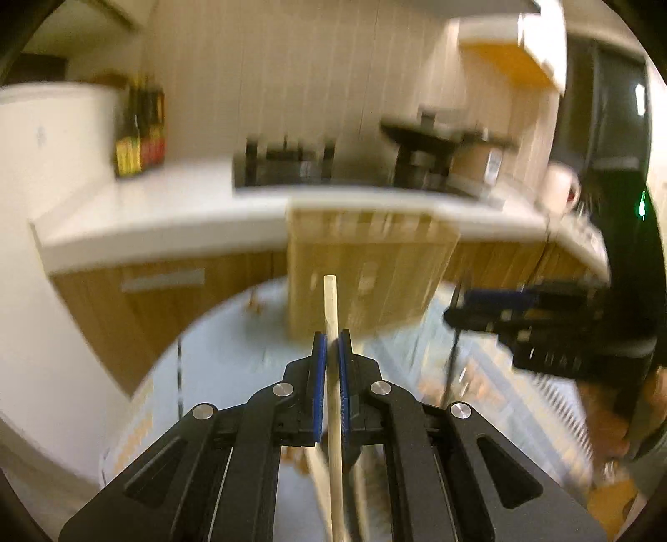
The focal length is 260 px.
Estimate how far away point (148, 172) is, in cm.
50.5
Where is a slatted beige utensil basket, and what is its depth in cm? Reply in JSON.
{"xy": [387, 260], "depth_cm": 25.6}
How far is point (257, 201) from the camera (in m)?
0.350
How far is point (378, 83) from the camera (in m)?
0.763
